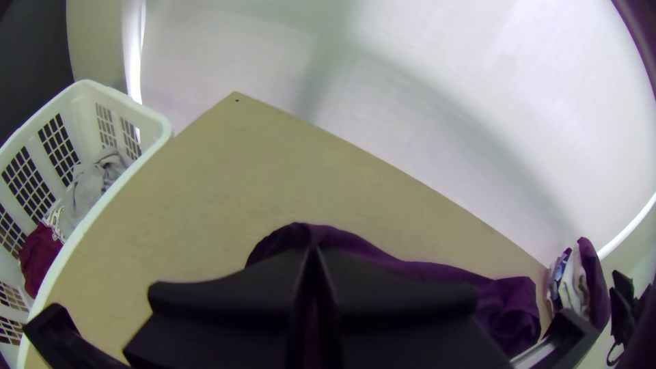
1. For the white basket at pixel x=161, y=130 and pixel x=207, y=77, whose distance to the camera is larger?
Pixel x=207, y=77.
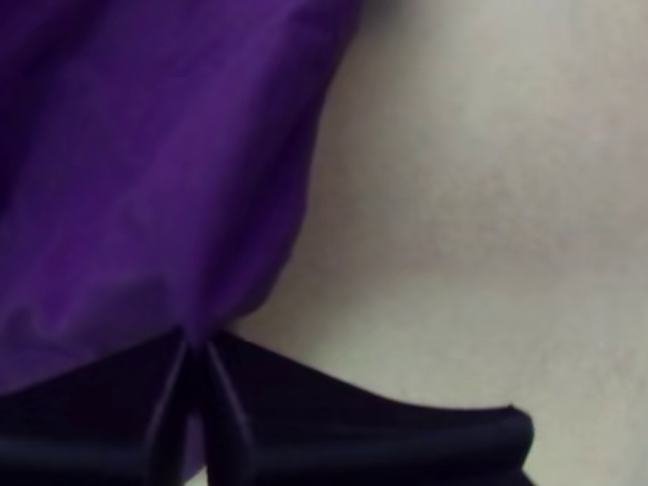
2. For pixel x=401, y=48 and pixel x=438, y=432, whose distance to the camera is larger?
Pixel x=401, y=48.
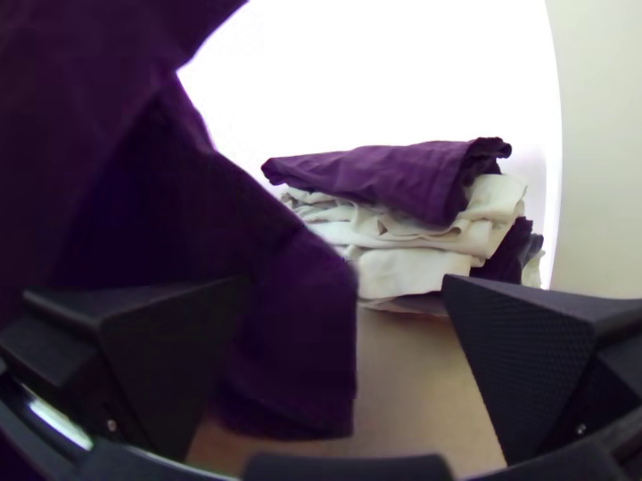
3. For pixel x=543, y=211 and pixel x=456, y=214, whose distance to the camera is larger?
Pixel x=543, y=211.
